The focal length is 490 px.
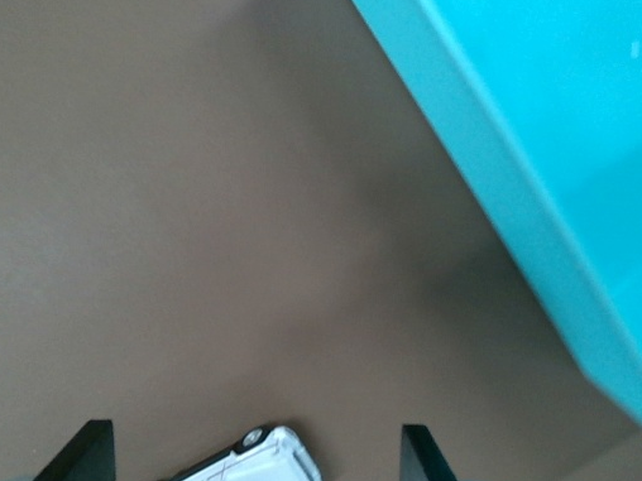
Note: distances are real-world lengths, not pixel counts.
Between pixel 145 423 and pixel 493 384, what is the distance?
20.8 centimetres

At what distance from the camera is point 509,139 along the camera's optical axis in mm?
181

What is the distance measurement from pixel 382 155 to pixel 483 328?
11.6cm

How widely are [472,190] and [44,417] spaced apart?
0.28 metres

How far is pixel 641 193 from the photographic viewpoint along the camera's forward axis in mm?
283

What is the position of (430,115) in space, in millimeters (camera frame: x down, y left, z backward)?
(-65, -57, -261)

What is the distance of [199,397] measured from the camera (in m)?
0.28

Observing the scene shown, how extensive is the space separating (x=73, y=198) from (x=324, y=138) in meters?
0.14

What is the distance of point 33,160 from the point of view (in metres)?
0.26

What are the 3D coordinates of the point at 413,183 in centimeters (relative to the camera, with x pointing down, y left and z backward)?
(-3.1, -5.1, -27.5)

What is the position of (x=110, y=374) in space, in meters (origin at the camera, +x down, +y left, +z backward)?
(0.079, 0.124, -0.278)

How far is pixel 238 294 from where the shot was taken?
10.89 inches

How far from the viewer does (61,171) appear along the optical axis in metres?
0.26

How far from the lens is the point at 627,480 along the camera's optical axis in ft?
0.99

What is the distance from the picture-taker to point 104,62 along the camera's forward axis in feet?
0.85

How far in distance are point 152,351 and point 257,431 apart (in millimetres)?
78

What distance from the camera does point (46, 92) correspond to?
25.8cm

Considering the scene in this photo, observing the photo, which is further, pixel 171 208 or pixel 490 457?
pixel 490 457

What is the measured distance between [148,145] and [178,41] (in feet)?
0.19
